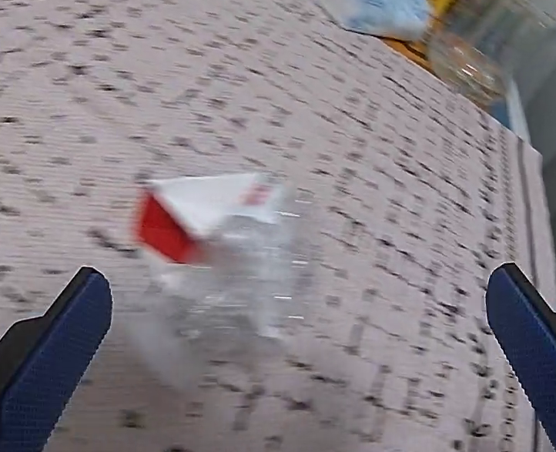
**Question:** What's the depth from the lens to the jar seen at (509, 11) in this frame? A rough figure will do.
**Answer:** About 44 cm

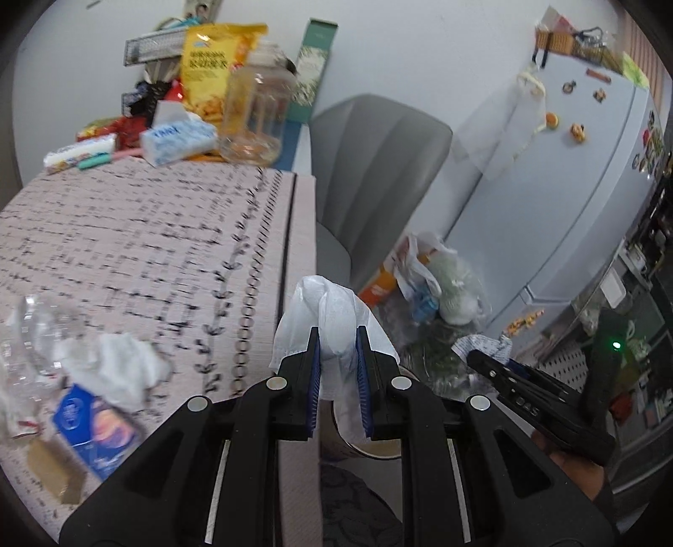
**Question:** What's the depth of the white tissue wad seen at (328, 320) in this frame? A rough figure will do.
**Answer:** About 11 cm

